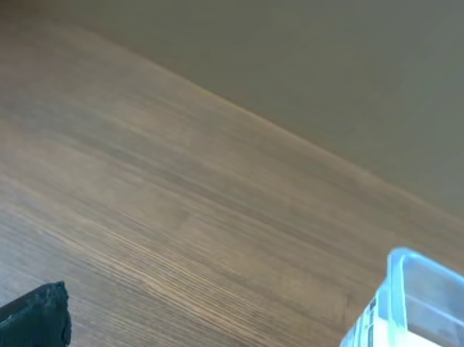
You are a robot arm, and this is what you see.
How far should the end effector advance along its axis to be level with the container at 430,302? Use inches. 6.4 inches.
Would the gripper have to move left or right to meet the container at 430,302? The container at 430,302? right.
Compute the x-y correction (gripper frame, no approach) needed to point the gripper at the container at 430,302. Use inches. It's 4.7 inches right and 6.4 inches down.
